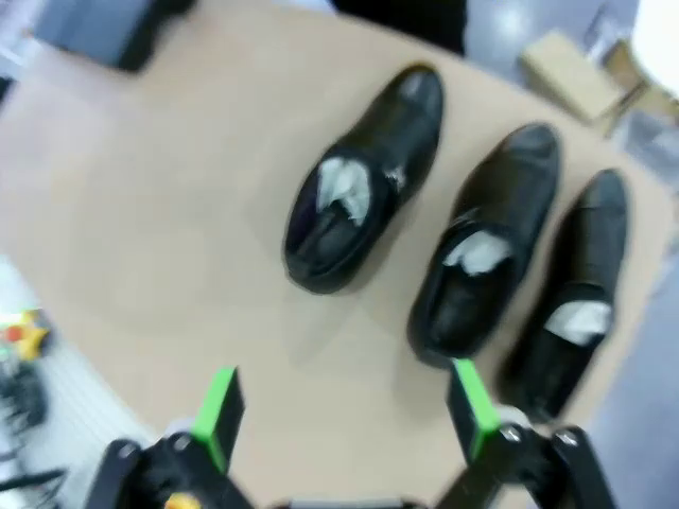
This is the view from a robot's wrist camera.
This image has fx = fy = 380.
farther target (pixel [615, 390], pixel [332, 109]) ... pixel [615, 390]
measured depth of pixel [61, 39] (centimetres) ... 48
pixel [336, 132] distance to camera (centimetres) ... 42
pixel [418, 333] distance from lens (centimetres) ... 31
